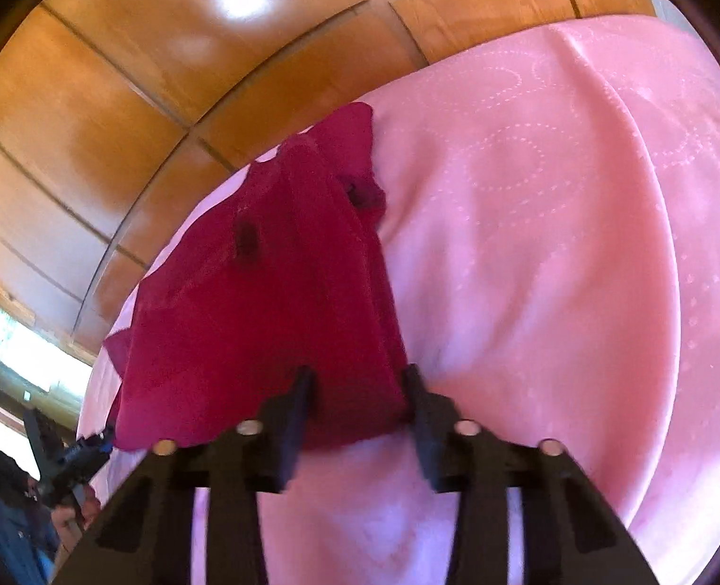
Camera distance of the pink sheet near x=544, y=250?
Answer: 12.3 centimetres
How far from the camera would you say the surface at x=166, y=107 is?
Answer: 35.0 centimetres
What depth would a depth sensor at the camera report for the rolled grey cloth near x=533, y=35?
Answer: This image doesn't seem to have a rolled grey cloth in it.
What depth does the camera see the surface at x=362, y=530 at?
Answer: 9.8 centimetres
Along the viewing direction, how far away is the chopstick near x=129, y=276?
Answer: I can't see the chopstick here.
